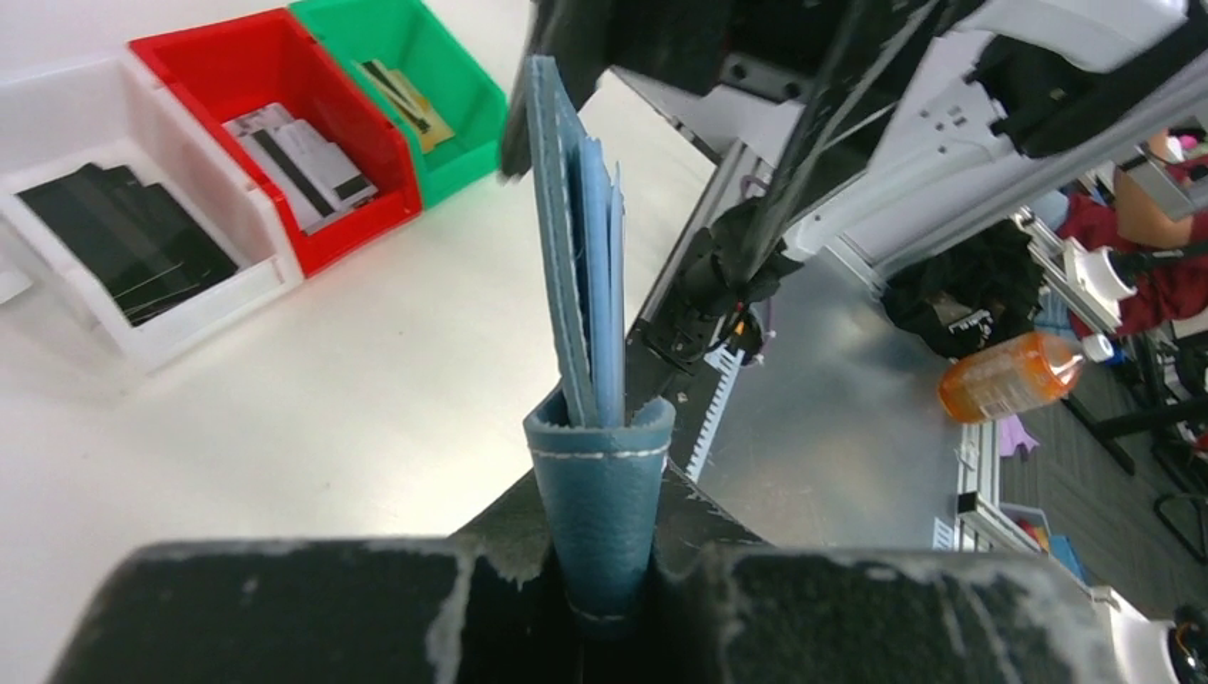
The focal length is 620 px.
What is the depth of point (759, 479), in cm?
64.7
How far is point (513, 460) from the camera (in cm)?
51.6
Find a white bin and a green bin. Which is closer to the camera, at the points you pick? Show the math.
White bin: at (94, 113), depth ≈ 41.6 cm
Green bin: at (388, 32), depth ≈ 56.8 cm
Compare the depths: 41.6 < 56.8
Closer to the camera: white bin
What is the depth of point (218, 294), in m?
0.406
